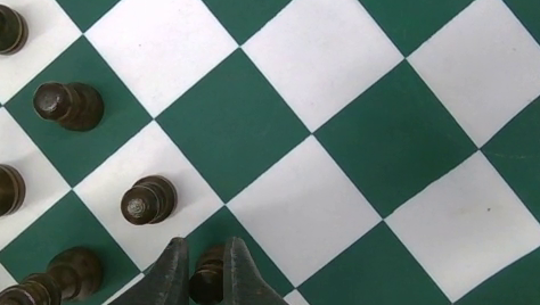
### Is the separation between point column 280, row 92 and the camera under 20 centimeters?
Yes.

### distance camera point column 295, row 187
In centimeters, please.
16.5 centimeters.

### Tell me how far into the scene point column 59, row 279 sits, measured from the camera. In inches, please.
5.6 inches.

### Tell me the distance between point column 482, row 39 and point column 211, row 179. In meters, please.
0.098 meters.

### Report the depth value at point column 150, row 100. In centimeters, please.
16.4 centimeters.

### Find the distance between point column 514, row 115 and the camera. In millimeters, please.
165 millimeters.

